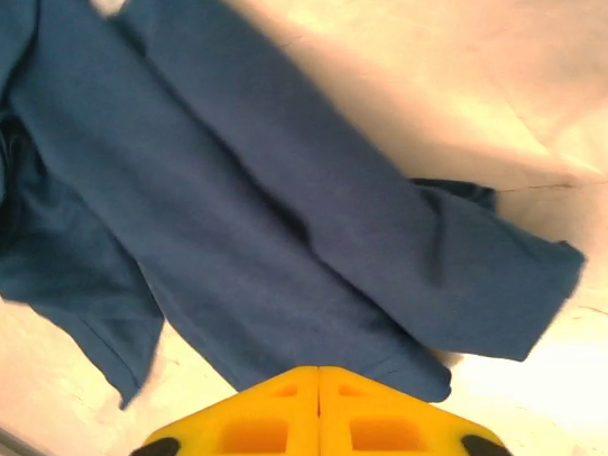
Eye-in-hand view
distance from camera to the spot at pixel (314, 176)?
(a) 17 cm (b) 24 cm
a
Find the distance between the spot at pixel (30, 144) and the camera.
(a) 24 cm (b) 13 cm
a
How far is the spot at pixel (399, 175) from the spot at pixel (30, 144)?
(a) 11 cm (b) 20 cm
b
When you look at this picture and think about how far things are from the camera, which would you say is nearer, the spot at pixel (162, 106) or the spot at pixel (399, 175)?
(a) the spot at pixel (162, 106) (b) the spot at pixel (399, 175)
b
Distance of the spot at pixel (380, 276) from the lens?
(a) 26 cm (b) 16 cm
b
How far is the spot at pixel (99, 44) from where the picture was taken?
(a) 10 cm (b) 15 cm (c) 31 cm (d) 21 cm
d
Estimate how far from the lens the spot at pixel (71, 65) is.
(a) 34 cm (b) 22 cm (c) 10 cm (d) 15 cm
b
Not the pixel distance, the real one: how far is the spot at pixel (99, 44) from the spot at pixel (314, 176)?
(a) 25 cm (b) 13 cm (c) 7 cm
b
